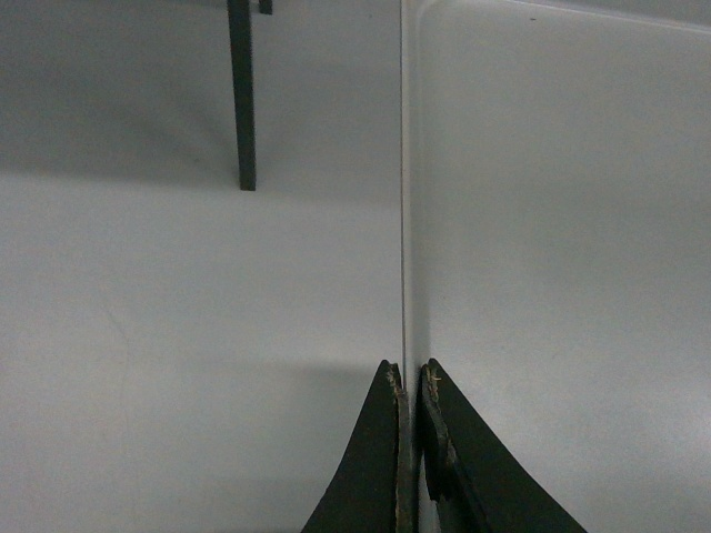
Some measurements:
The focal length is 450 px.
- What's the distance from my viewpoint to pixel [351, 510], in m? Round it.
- Roughly 0.06m.
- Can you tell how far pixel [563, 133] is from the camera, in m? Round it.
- Roughly 0.15m.
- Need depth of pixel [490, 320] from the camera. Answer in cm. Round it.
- Roughly 11cm.
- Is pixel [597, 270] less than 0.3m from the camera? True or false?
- True.
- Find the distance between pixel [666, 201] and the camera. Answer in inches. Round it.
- Roughly 6in.
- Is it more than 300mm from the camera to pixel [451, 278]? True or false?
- False.
